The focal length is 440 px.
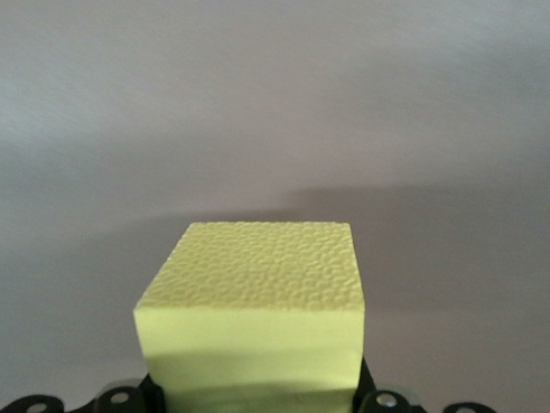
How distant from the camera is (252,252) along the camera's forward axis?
0.145 metres

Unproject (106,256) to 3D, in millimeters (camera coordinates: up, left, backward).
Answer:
(-27, 88, -232)

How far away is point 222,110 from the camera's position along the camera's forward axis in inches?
8.24

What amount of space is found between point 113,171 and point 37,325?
0.332 ft

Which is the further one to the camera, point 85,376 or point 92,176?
point 85,376

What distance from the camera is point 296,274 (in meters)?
0.132

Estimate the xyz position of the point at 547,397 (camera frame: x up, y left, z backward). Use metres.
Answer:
(-0.110, -0.156, -0.240)

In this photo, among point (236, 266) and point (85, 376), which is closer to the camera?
point (236, 266)

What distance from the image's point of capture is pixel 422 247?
0.222 m

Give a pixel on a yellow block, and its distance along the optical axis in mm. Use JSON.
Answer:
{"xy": [257, 283], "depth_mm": 127}

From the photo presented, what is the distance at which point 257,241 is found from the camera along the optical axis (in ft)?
0.501

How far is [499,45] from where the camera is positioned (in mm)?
195

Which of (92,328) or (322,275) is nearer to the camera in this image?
(322,275)

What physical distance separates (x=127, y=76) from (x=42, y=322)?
0.473 feet

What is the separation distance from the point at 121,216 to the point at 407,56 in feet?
0.528

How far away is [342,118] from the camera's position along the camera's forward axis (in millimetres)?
207

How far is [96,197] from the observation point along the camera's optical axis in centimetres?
22.4

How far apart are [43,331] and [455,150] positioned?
0.241 meters
